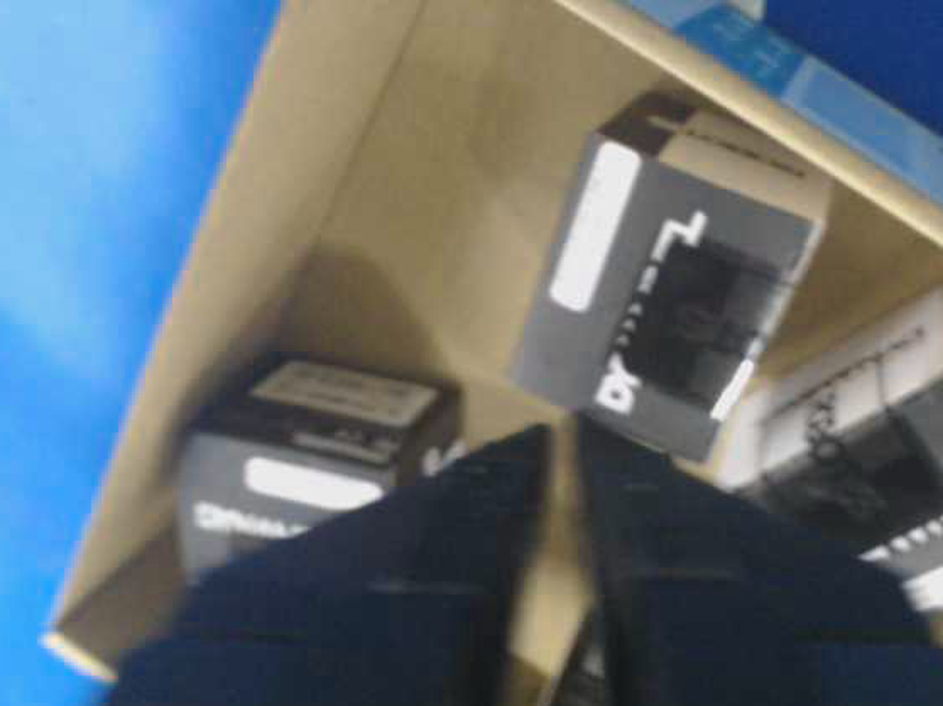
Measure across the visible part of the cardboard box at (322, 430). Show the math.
Actual size ~ 7.1 cm
Opposite edges: (180, 492), (428, 385)
Size in pixels = sqrt((428 - 180)**2 + (492 - 385)**2) = 270 px
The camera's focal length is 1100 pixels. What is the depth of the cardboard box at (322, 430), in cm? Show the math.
Distance = focal length * actual size / size in pixels = 1100 * 7.1 / 270 = 28.9 cm
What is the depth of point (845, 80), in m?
0.238
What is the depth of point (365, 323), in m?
0.303
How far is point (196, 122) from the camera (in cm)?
29.3
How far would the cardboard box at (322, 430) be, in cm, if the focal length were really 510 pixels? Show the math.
Distance = focal length * actual size / size in pixels = 510 * 7.1 / 270 = 13.4 cm
